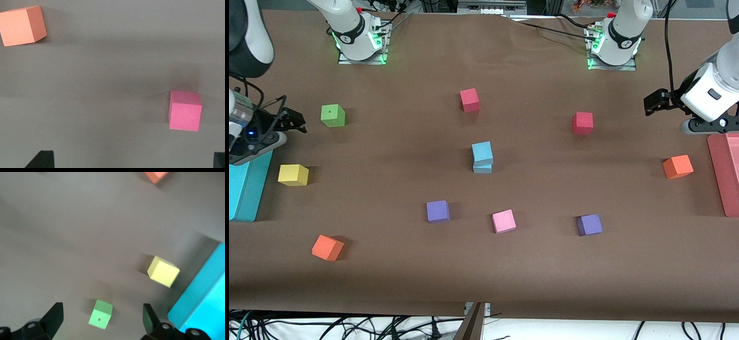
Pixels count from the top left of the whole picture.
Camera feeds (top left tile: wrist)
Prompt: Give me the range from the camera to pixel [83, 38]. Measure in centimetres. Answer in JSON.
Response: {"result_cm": 56.3}

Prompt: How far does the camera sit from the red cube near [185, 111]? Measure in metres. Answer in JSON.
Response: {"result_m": 0.521}

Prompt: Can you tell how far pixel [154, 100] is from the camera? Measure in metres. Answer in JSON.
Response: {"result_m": 0.591}

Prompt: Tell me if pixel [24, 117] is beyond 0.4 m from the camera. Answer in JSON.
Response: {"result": true}

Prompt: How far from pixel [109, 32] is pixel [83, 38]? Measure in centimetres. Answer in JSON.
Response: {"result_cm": 5.7}

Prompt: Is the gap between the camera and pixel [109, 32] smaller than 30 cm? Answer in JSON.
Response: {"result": false}

